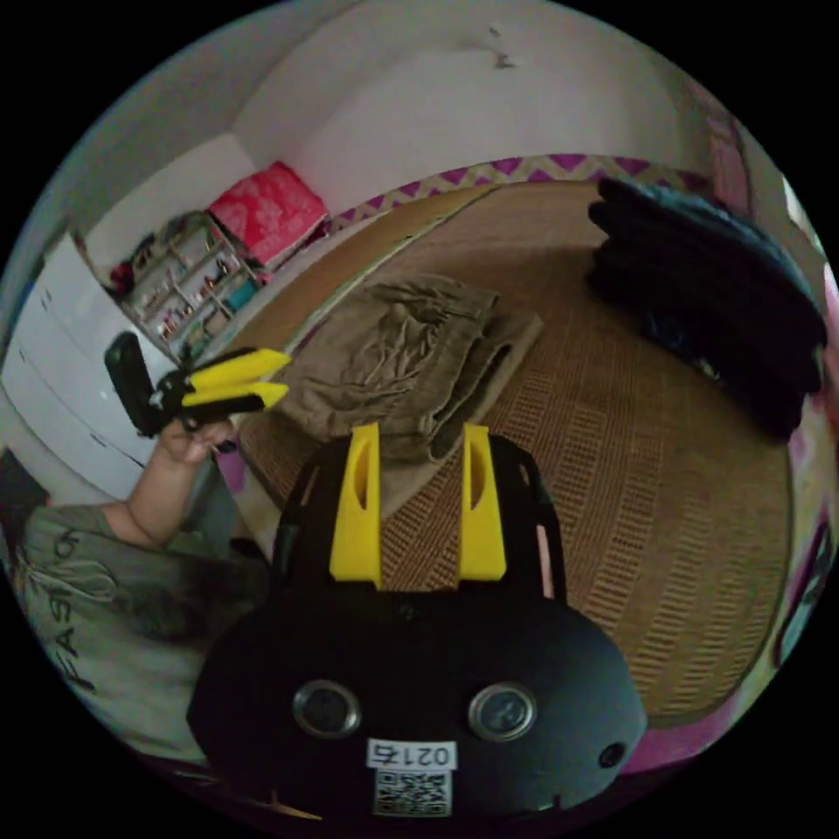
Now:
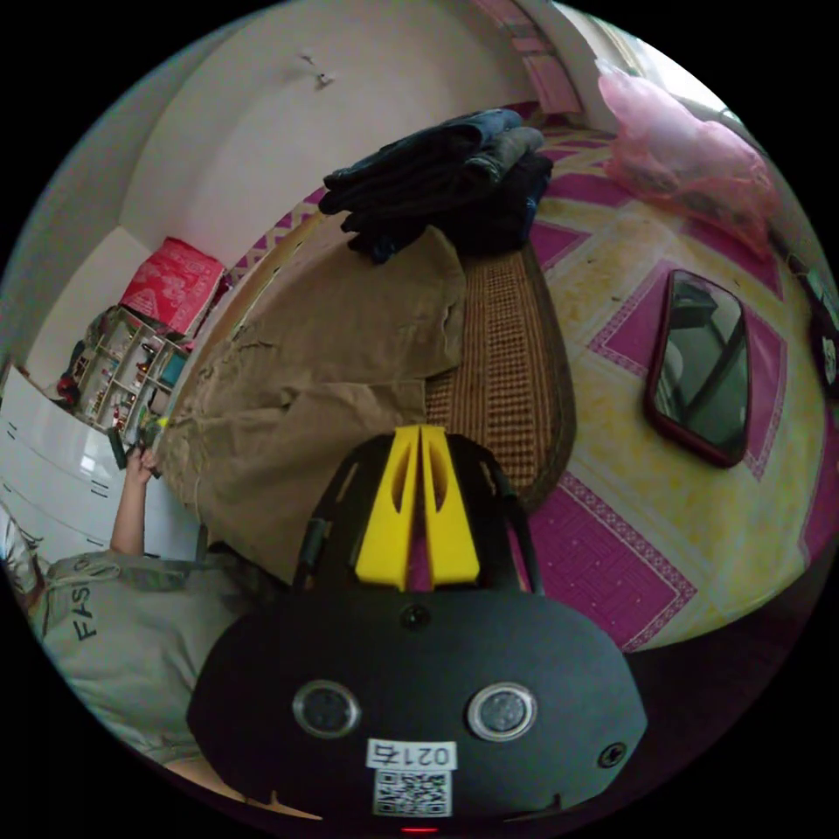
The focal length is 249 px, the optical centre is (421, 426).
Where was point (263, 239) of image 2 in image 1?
[380, 198]
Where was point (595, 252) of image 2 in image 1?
out of view
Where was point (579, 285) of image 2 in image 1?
out of view
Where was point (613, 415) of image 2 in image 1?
out of view
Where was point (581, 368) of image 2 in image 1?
out of view
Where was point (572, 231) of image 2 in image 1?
out of view
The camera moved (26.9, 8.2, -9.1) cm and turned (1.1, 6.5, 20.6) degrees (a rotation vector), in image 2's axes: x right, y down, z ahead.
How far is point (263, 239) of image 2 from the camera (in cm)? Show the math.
In image 1: (380, 198)
Lens distortion: too large to triangulate
Estimated depth ≈ 158.9 cm
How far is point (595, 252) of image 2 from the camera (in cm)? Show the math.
In image 1: out of view, so can't triangulate
Estimated depth ≈ 20.6 cm
